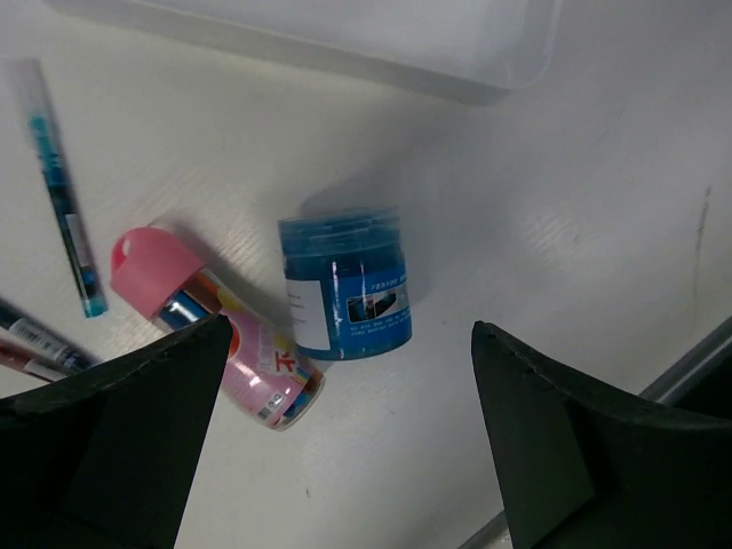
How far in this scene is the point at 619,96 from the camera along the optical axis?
27.3 centimetres

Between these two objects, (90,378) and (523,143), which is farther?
(523,143)

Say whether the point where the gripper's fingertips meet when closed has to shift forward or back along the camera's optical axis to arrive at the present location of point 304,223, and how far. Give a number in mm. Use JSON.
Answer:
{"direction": "forward", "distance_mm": 64}

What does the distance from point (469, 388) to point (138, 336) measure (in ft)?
0.69

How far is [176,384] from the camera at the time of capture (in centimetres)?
11.1

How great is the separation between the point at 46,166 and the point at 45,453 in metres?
0.23

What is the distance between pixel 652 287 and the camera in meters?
0.30

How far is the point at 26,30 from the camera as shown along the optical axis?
0.23 metres

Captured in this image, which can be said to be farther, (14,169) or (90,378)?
(14,169)

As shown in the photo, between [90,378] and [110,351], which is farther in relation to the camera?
[110,351]

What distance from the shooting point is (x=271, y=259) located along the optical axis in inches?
10.58

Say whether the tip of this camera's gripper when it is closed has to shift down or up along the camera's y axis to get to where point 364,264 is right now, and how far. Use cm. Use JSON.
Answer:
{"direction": "up", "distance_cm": 2.3}

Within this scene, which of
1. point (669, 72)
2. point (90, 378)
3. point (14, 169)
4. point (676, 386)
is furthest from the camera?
point (676, 386)

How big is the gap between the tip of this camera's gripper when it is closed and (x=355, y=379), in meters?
0.15

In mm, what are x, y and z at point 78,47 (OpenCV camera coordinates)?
(-154, -124, 238)

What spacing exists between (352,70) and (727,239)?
0.888ft

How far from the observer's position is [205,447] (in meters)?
0.29

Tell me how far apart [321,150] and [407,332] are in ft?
0.38

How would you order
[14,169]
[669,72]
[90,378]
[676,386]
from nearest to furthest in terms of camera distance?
[90,378] → [14,169] → [669,72] → [676,386]

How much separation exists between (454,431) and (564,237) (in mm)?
147

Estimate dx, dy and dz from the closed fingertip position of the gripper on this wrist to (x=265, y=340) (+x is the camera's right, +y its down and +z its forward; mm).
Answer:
(-48, 16, 92)

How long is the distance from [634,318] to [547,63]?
17.5 cm

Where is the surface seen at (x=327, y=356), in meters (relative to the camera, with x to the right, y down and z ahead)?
(-0.019, 0.038, 0.221)

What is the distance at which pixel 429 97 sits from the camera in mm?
261

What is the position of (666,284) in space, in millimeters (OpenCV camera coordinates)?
(202, 4, 299)

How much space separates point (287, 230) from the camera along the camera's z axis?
22.0 cm

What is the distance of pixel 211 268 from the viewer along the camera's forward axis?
0.873 feet
